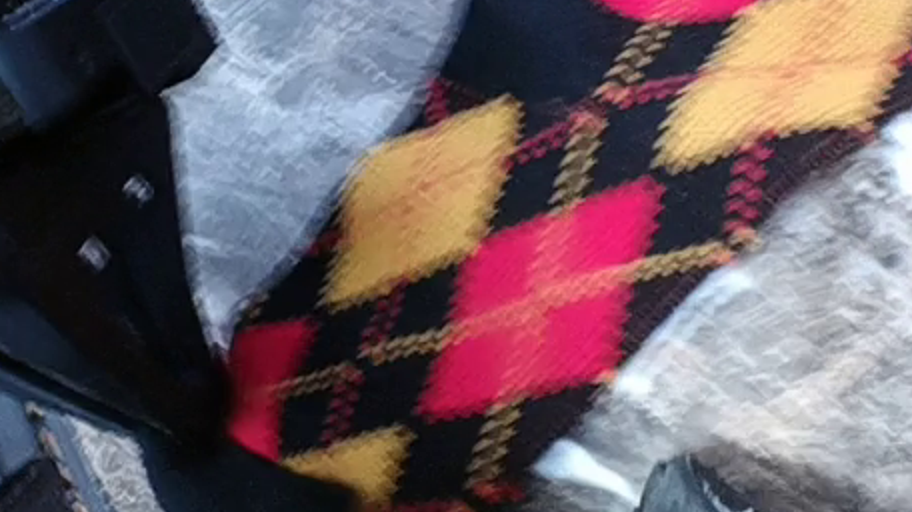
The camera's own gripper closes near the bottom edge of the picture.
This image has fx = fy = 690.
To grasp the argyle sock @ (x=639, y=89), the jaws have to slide right.
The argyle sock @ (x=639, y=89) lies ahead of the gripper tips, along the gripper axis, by 0.058 m.
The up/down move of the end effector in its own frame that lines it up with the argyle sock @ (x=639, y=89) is 0.045 m up.
